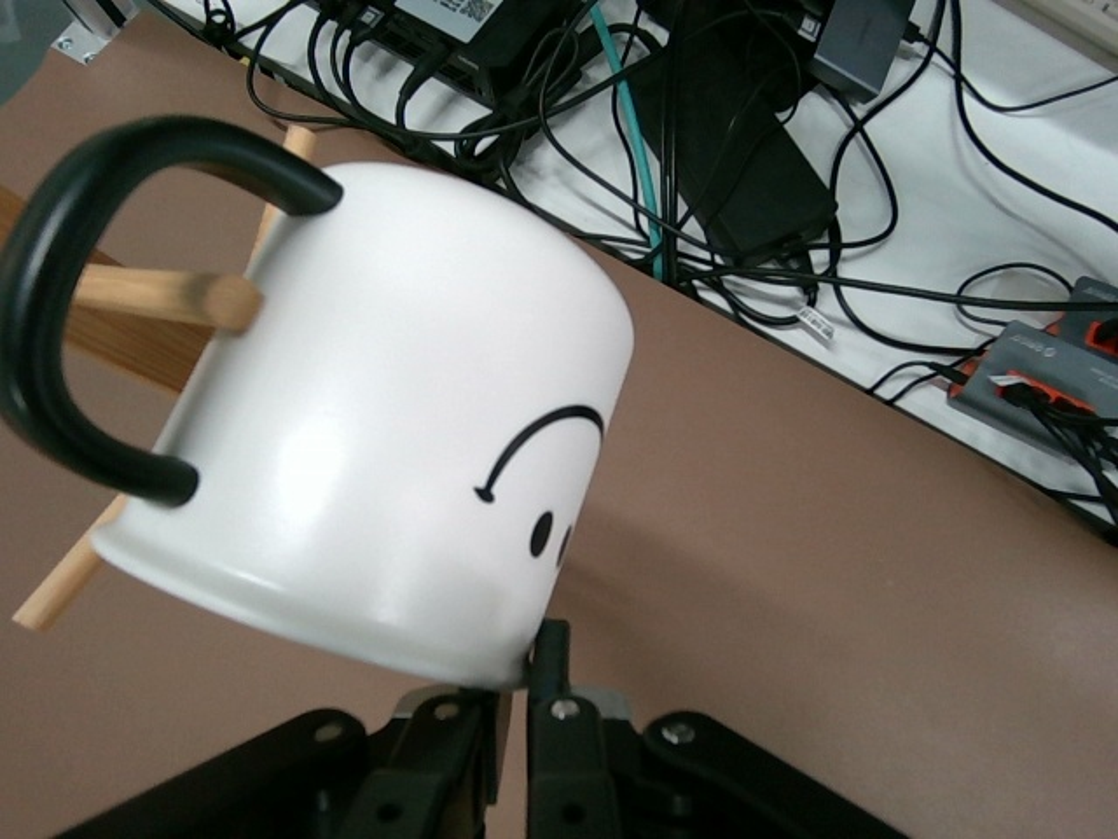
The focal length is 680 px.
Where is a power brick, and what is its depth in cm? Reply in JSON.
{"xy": [1031, 357], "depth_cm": 43.5}
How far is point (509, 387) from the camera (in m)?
0.12
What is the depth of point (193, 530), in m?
0.10
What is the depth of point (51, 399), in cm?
8.1
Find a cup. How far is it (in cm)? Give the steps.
Position in the image: (362, 481)
Opposite edges: (214, 611), (363, 163)
Size in pixels = √((363 - 214)² + (611 - 163)²) = 472 px
Real size ≈ 7.8 cm
Depth = focal length × real size / size in pixels = 680 × 7.8 / 472 = 11.2 cm
